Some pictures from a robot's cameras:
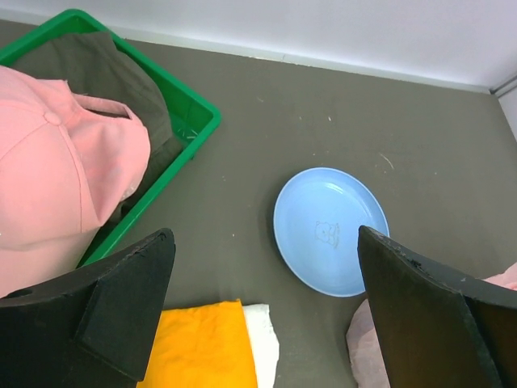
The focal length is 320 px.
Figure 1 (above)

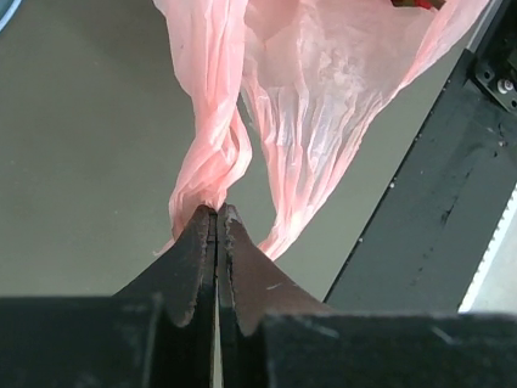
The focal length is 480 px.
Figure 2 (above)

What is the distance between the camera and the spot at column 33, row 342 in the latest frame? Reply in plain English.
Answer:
Seen from the camera, the spot at column 33, row 342 in the latest frame lies at a depth of 32 mm.
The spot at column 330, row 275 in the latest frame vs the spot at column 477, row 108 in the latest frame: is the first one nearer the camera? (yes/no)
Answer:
yes
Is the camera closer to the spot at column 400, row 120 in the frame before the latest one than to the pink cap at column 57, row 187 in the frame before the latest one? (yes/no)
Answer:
no
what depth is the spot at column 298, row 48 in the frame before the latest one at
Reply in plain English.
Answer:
From where the picture was taken, the spot at column 298, row 48 in the frame before the latest one is about 612 mm away.
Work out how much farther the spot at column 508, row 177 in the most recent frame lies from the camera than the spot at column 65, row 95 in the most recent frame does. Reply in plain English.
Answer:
The distance from the camera to the spot at column 508, row 177 in the most recent frame exceeds that to the spot at column 65, row 95 in the most recent frame by 171 mm.
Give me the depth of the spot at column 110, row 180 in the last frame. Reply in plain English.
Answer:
The camera is separated from the spot at column 110, row 180 in the last frame by 297 mm.
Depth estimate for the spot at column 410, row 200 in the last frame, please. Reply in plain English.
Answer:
The spot at column 410, row 200 in the last frame appears at a camera distance of 406 mm.
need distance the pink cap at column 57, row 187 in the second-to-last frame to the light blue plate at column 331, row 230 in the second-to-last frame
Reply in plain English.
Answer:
Taking depth into account, the pink cap at column 57, row 187 in the second-to-last frame and the light blue plate at column 331, row 230 in the second-to-last frame are 372 mm apart.
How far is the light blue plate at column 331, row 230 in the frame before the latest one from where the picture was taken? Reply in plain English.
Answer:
Relative to the camera, the light blue plate at column 331, row 230 in the frame before the latest one sits at a depth of 500 mm.
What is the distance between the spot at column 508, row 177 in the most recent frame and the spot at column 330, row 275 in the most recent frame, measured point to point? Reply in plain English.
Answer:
A straight line from the spot at column 508, row 177 in the most recent frame to the spot at column 330, row 275 in the most recent frame would be 206 mm long.
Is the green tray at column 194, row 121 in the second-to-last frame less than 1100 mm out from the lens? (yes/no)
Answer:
yes
